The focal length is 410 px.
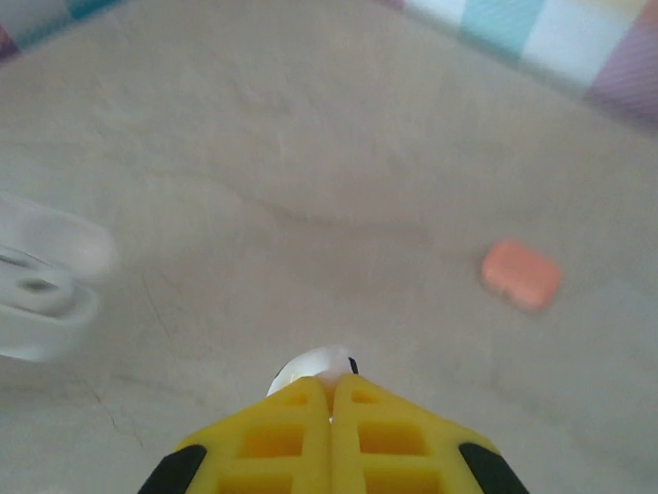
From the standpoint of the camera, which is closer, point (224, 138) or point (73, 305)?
point (73, 305)

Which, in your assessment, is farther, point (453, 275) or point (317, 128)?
point (317, 128)

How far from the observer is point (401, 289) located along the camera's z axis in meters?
0.34

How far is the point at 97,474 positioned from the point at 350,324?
0.21 m

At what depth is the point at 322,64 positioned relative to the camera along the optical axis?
1.591 ft

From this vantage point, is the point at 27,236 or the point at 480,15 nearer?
the point at 27,236

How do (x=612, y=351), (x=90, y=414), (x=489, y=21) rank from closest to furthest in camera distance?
(x=90, y=414) < (x=612, y=351) < (x=489, y=21)

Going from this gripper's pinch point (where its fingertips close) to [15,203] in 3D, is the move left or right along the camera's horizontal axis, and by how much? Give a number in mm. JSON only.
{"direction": "left", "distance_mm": 107}

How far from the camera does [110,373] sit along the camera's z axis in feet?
1.02

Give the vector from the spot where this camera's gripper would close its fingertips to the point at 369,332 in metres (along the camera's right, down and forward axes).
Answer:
(0.035, 0.033, 0.234)

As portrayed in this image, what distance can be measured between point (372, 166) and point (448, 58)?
0.20 meters

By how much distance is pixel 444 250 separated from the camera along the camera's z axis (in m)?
0.36

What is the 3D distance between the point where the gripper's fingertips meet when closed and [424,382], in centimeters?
23.8

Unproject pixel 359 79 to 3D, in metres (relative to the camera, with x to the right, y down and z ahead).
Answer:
(0.041, -0.197, 0.471)

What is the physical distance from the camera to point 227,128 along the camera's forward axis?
436mm

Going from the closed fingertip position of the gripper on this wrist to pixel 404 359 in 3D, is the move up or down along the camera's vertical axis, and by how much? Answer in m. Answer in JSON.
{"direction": "down", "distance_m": 0.052}

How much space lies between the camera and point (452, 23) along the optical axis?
52.1 centimetres

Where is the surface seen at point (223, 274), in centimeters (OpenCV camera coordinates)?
(-8.8, 2.3, 35.3)

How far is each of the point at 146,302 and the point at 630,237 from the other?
437 mm

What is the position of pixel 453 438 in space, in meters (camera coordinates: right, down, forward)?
(0.021, 0.030, 0.064)

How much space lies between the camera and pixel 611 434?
0.951 feet

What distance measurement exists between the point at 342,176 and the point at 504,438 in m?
0.26

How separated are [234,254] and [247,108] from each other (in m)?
0.18

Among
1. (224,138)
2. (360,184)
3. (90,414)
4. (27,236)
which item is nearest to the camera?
(27,236)

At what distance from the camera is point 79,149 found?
0.42 meters

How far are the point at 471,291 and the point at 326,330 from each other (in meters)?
0.13

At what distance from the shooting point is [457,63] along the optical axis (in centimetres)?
48.5
